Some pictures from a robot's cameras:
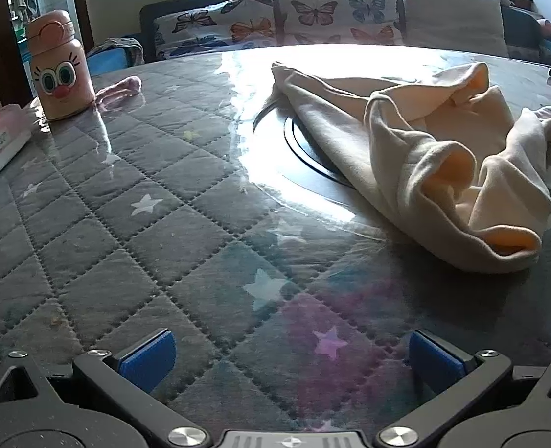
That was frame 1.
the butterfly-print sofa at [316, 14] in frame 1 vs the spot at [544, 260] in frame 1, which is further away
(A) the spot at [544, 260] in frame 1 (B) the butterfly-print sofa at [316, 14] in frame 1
B
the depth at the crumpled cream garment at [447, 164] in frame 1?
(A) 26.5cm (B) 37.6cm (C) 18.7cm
C
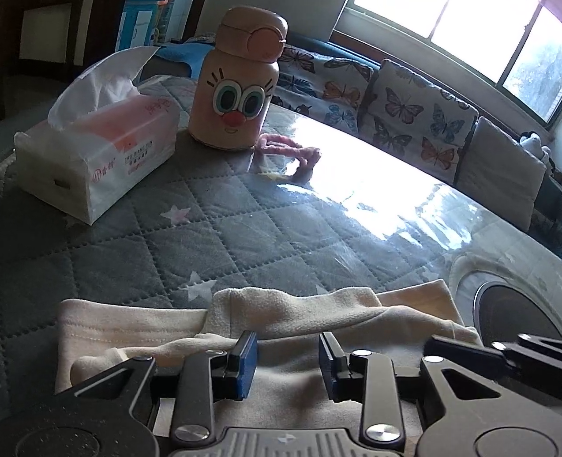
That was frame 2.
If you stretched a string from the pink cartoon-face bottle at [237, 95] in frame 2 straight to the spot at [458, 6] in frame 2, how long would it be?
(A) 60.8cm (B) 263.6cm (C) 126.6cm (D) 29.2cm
B
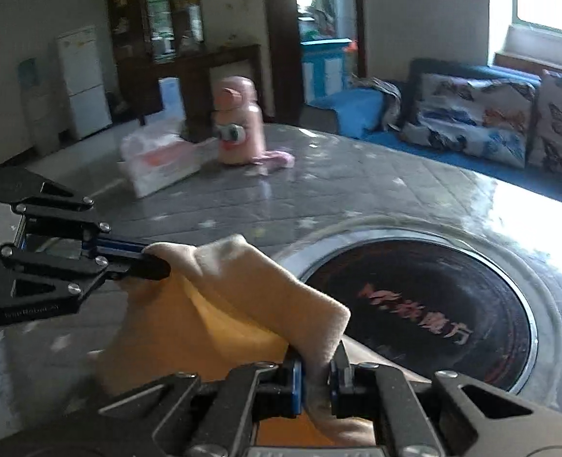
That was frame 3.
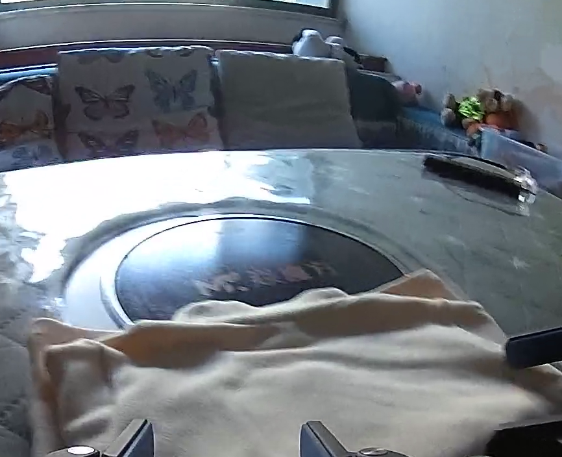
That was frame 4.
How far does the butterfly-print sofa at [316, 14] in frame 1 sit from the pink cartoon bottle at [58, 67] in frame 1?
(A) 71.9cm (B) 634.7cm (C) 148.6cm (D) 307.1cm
C
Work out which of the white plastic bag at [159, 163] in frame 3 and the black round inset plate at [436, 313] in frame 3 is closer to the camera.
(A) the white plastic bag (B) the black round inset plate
B
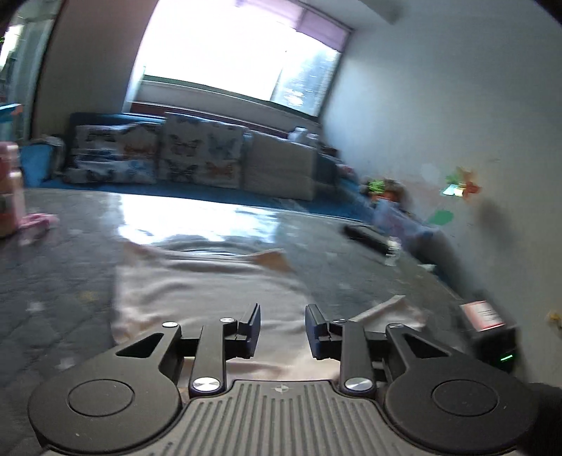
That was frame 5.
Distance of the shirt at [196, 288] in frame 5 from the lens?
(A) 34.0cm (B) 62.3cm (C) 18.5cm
A
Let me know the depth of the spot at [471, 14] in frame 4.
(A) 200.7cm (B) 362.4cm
A
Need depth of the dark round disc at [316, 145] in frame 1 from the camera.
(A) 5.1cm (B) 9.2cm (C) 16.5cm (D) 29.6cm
D
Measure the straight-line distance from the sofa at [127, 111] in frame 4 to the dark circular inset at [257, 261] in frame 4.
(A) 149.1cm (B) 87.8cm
A
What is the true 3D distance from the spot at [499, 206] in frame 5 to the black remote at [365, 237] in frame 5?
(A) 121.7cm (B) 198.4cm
A
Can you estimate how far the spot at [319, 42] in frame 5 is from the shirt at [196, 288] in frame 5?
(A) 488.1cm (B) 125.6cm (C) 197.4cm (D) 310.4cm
D
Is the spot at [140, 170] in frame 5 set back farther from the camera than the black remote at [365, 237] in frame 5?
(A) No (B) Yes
B
